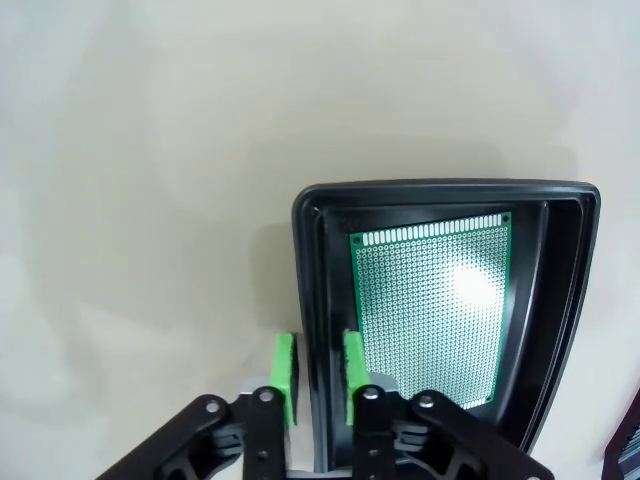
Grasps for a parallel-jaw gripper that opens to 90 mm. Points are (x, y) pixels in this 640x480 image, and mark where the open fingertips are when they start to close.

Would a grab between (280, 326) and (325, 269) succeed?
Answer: No

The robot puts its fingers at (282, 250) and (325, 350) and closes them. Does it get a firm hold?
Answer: No

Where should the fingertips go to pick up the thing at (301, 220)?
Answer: [[488, 222], [490, 140]]

